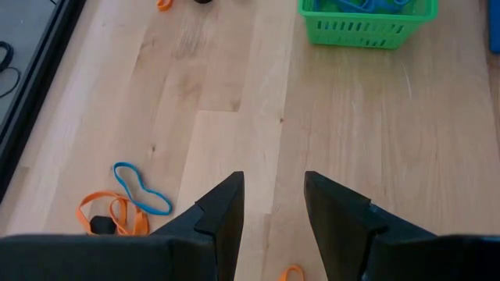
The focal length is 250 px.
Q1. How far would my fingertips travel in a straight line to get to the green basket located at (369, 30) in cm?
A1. 19.9 centimeters

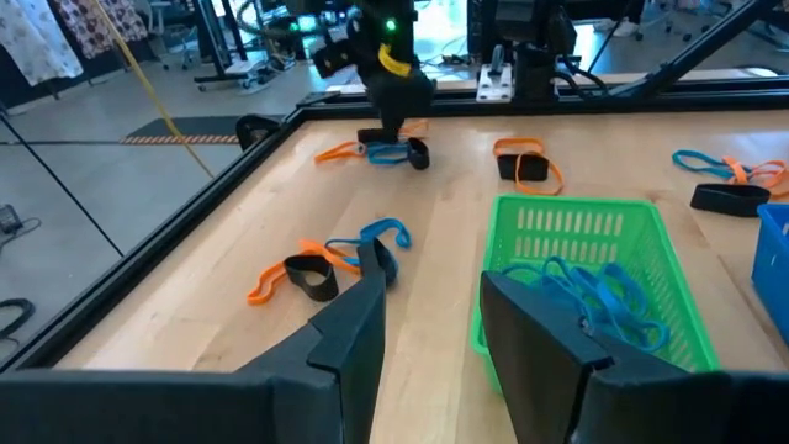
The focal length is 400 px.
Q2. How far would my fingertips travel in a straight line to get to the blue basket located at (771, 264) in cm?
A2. 27.3 centimeters

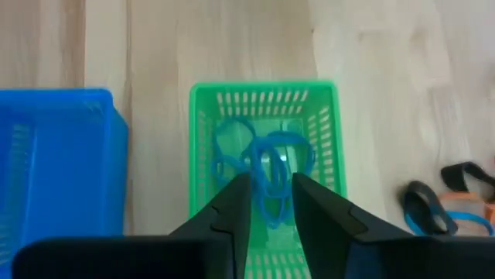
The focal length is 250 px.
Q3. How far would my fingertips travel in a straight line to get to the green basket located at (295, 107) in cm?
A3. 12.8 centimeters

